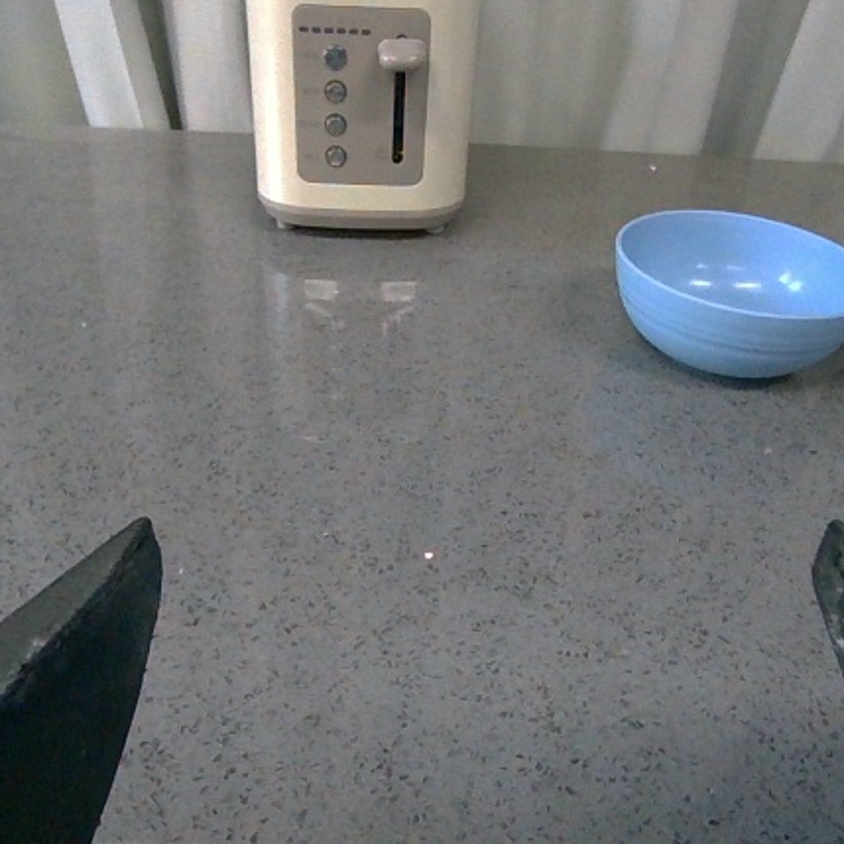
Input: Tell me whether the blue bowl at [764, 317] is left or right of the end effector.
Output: Should be right.
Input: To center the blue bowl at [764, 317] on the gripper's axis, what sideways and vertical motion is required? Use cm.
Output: Move 15.7 cm to the right and 8.5 cm down.
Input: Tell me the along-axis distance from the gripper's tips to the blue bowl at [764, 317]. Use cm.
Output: 25.1 cm along the approach axis.
